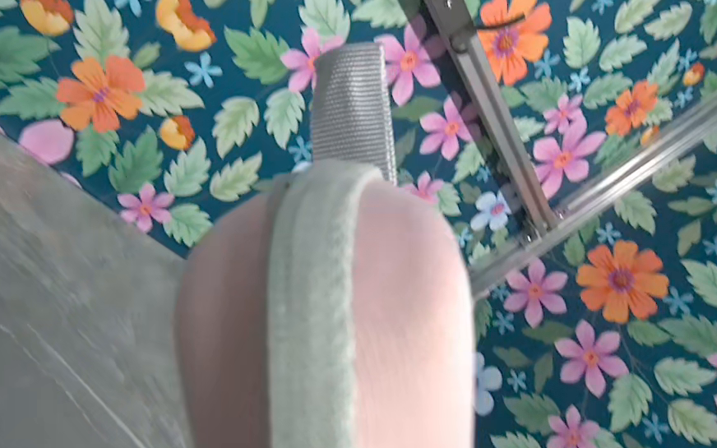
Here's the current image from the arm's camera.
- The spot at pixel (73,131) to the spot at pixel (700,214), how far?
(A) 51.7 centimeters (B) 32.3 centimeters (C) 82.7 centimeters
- C
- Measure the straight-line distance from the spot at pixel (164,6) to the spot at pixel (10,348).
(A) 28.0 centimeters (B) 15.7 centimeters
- A
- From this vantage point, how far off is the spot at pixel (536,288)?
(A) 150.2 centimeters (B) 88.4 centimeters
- B
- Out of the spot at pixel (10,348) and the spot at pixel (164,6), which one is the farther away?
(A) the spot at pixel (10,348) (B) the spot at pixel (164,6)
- B
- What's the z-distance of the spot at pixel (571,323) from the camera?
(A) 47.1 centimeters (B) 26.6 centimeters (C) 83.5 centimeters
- C
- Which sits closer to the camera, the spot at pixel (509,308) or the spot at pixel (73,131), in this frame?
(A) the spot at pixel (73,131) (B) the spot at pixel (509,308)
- A
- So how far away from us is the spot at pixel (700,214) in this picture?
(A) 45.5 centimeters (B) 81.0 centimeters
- B
